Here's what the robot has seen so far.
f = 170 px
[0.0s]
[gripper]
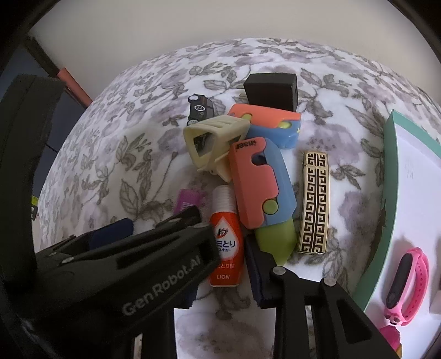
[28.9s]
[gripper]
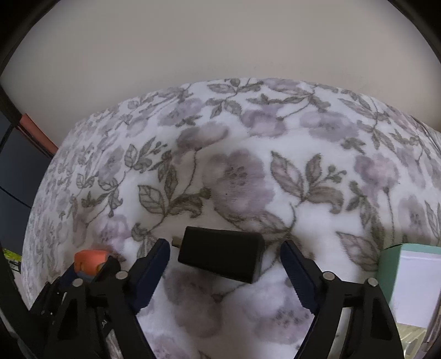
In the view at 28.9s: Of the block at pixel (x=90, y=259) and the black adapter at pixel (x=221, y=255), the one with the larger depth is the block.
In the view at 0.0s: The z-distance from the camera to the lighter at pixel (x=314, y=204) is 107 millimeters.
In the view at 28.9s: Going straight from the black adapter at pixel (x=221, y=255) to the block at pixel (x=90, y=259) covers 155 millimeters.
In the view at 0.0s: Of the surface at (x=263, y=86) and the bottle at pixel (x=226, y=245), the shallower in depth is the bottle at pixel (x=226, y=245).
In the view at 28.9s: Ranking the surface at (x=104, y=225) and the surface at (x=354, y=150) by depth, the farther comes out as the surface at (x=104, y=225).
